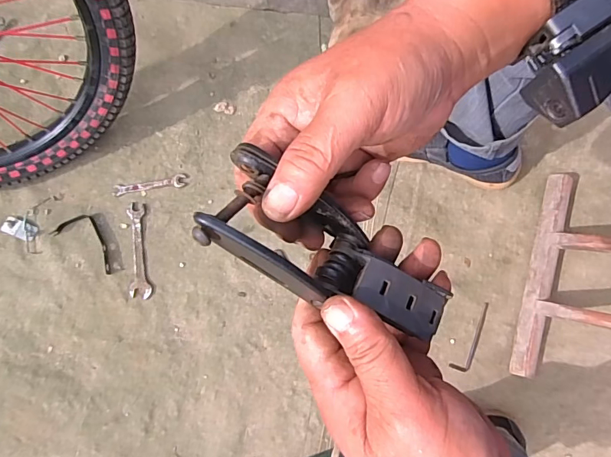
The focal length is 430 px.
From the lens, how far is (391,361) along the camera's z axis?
0.187 m

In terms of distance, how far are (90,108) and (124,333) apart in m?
0.335

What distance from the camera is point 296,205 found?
0.605 feet

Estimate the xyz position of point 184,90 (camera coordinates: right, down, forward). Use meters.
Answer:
(-0.206, -0.235, 0.724)

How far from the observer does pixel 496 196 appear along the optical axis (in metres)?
0.705

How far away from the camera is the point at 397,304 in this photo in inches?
8.41

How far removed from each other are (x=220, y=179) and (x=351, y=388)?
0.543m

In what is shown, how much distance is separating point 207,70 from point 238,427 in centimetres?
57.6

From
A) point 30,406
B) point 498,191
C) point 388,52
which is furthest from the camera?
point 498,191

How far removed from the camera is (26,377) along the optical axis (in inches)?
24.56

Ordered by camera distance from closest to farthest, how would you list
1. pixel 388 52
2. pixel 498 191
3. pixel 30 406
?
pixel 388 52
pixel 30 406
pixel 498 191

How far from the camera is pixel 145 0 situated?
0.754m

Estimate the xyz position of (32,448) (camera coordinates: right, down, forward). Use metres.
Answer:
(-0.384, 0.310, 0.602)

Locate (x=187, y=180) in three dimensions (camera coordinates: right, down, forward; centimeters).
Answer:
(-19.1, -7.8, 69.1)

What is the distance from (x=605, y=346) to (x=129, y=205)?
77.5cm

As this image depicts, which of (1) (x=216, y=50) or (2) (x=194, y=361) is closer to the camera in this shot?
(2) (x=194, y=361)

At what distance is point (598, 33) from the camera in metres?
0.199

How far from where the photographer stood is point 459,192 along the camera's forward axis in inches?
27.86

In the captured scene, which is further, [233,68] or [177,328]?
[233,68]

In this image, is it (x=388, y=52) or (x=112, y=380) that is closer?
(x=388, y=52)

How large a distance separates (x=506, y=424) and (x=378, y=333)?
508 mm

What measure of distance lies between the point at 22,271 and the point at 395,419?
669mm

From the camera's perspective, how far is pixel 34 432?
1.988 feet
